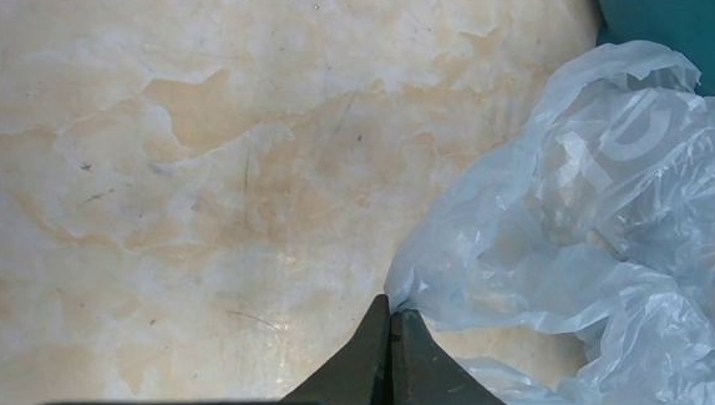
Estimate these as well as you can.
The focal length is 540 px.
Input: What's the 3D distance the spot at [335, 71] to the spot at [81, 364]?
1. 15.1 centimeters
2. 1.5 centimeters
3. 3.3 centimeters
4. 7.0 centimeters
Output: 1. 15.1 centimeters
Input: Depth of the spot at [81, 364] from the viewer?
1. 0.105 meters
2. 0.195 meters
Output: 2. 0.195 meters
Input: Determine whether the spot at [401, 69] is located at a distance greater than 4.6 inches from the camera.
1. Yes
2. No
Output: 1. Yes
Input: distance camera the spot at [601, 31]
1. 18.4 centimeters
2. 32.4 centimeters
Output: 2. 32.4 centimeters
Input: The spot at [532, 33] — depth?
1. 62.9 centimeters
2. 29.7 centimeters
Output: 2. 29.7 centimeters
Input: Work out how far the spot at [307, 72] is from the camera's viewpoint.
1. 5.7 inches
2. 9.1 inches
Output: 2. 9.1 inches
